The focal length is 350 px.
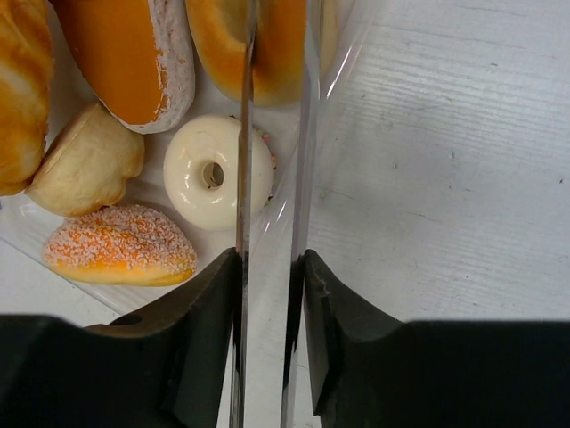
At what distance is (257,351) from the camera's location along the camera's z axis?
0.268 meters

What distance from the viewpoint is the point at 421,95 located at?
7.40 inches

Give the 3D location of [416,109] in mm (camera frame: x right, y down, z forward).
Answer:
(72, -60, 191)

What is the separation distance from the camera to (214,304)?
9.4cm

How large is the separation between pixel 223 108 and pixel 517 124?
0.169 meters

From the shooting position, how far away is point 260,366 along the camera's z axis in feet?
0.889

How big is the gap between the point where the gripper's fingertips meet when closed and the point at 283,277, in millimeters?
98

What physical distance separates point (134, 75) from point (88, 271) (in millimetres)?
122

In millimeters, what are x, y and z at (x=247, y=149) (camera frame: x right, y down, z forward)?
(-21, -39, 195)

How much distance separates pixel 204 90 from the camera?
0.226 meters

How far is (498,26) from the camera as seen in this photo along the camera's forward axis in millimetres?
170

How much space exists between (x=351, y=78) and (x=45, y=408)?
0.656 ft

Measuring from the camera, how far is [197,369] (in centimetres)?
7.7

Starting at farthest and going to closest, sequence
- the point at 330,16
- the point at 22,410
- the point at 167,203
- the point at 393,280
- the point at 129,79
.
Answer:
1. the point at 167,203
2. the point at 393,280
3. the point at 129,79
4. the point at 330,16
5. the point at 22,410

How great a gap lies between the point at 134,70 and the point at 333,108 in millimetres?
113

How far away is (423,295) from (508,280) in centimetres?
4.7

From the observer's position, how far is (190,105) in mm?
209

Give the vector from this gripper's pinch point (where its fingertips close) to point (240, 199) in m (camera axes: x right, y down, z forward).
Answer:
(-0.019, -0.028, 0.051)

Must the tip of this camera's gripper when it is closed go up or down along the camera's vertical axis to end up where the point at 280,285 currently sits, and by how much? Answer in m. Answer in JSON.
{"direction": "down", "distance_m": 0.030}

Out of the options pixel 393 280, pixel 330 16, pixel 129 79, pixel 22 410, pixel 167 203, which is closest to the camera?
pixel 22 410

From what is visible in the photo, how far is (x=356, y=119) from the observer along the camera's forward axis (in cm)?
20.2

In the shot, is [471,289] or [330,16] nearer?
[330,16]

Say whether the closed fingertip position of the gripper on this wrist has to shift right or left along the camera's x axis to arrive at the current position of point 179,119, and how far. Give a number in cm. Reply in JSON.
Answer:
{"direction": "left", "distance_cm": 5.7}

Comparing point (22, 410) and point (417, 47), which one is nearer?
point (22, 410)

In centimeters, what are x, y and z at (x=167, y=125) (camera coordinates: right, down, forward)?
(-7.0, -5.6, 20.6)

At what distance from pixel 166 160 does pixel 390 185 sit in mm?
135
